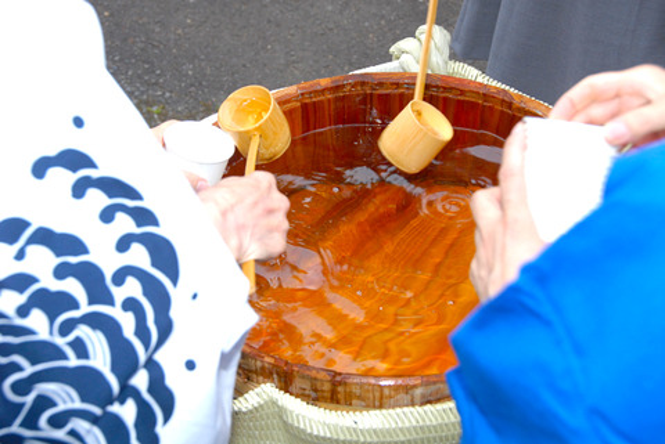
farther from camera (the point at <498, 367> vs the wooden sake barrel at <371, 242>):
The wooden sake barrel at <371, 242>.
depth at the point at <4, 244>:
43.4 inches.
the point at <61, 277> vs the point at <590, 378> nearer camera:
The point at <590, 378>.
